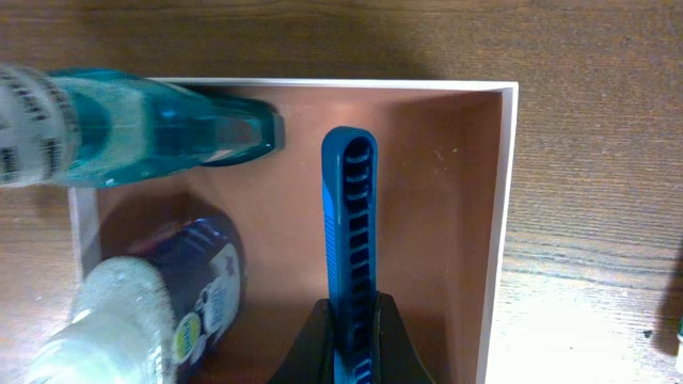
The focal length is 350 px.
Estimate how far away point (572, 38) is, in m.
0.206
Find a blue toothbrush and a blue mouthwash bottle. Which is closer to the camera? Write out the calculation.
Blue toothbrush: pixel (349, 145), depth ≈ 7.8 cm
Blue mouthwash bottle: pixel (105, 128), depth ≈ 10.2 cm
Depths: 7.8 < 10.2
Closer: blue toothbrush
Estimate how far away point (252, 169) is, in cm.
24.3
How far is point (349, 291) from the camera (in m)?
0.085
